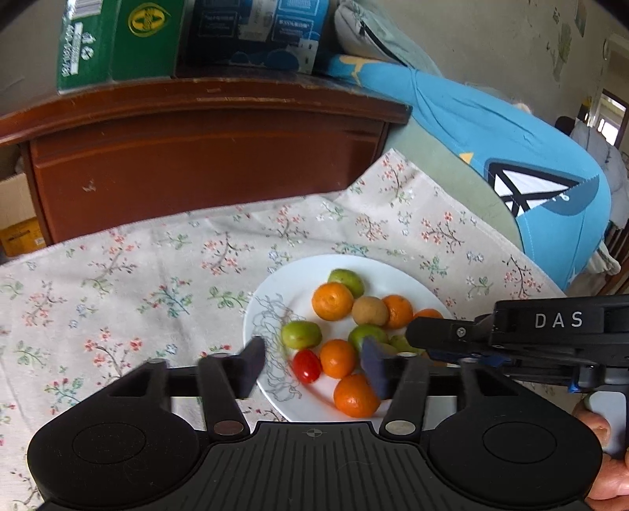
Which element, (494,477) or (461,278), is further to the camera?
(461,278)

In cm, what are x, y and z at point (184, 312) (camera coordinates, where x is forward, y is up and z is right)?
(23.5, -3.5, -11.3)

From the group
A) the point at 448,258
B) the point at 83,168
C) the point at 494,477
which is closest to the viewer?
the point at 494,477

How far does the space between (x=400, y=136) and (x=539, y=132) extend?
21.0 centimetres

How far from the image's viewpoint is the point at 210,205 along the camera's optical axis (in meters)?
0.325

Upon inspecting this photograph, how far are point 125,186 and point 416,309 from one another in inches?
12.92

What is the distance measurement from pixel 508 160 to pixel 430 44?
2.520 ft

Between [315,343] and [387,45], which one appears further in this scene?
[387,45]

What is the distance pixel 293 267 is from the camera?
0.945ft

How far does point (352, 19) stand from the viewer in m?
0.338

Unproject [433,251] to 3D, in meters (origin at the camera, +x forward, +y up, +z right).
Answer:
(0.366, 0.026, 0.154)

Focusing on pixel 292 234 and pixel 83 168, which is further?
pixel 292 234

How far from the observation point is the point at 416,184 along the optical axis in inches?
14.76

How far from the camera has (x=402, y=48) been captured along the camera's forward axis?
365mm

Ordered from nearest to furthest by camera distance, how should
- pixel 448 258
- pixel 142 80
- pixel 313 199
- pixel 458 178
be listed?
1. pixel 142 80
2. pixel 458 178
3. pixel 448 258
4. pixel 313 199

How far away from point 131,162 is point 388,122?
34.2 cm

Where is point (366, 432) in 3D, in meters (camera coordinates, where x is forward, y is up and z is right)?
(0.059, -0.037, 0.011)

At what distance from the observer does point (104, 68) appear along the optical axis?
0.152m

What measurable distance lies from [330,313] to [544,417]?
20.0 cm

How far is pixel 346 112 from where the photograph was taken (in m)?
0.310

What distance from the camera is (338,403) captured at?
0.186m

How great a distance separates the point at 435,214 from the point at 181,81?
321 millimetres

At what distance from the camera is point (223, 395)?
76 mm
